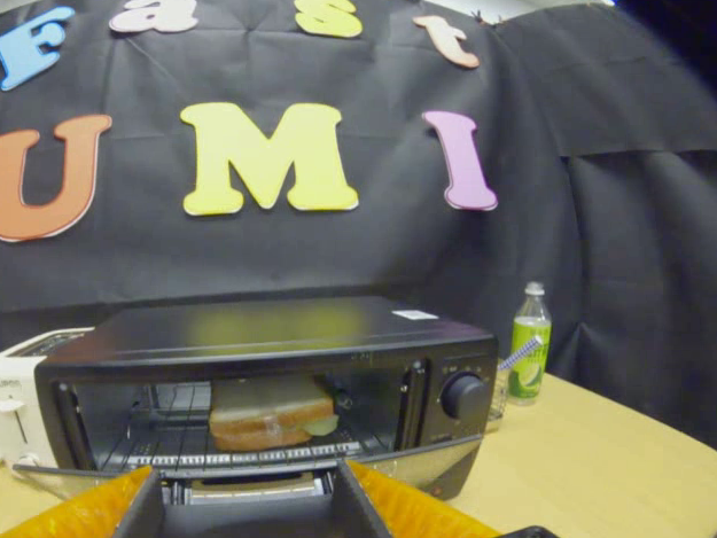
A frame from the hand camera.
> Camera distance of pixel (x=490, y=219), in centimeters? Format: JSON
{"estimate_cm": 95.9}
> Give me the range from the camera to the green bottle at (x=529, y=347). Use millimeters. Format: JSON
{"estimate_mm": 477}
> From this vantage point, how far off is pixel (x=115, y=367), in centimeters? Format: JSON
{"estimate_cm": 17.7}
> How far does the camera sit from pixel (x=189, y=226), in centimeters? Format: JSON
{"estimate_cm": 68.5}
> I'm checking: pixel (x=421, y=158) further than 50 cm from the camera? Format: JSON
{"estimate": true}
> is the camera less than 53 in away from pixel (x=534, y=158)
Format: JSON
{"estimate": true}
